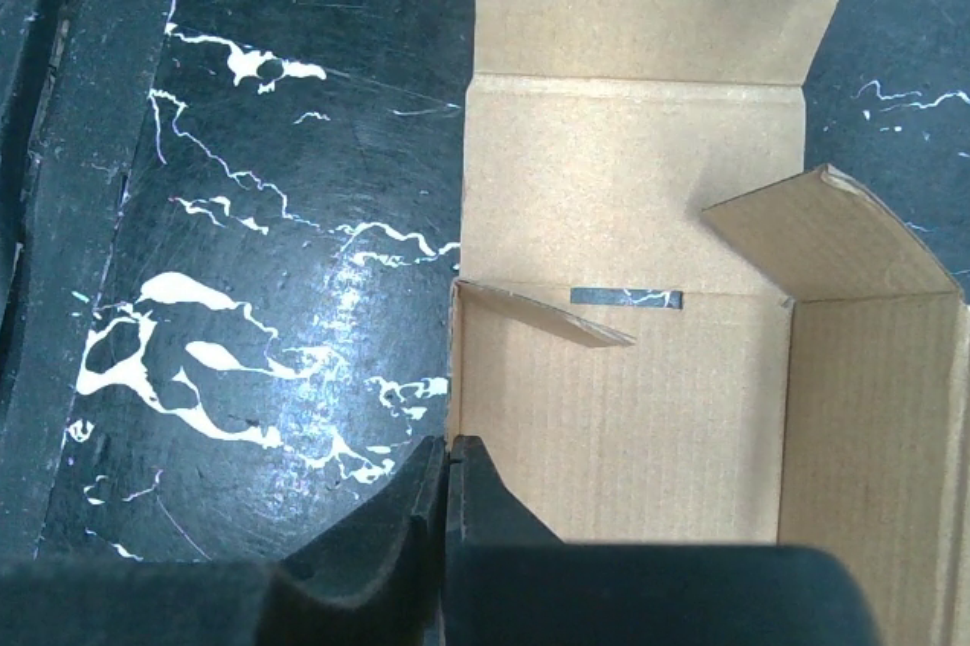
(1) In this picture, how far from the camera is the box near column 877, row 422 (cm)?
Solution: 13.2 cm
(2) Identify whether the box is left or right of the gripper in the image.
Solution: Right
